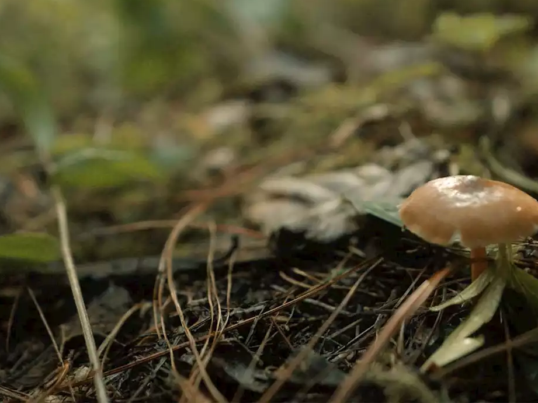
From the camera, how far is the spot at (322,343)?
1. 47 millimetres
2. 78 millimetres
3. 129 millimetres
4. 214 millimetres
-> 3. 129 millimetres
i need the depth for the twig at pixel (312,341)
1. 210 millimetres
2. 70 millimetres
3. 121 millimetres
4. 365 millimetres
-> 3. 121 millimetres
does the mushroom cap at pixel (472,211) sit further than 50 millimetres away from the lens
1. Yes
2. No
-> 1. Yes
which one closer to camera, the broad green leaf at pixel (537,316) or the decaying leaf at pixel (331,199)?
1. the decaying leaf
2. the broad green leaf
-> 2. the broad green leaf
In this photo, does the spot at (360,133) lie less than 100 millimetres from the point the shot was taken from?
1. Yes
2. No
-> 2. No
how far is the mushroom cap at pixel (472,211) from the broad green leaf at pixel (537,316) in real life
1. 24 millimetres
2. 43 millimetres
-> 1. 24 millimetres
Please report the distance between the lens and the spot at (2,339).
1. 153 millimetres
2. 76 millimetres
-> 1. 153 millimetres
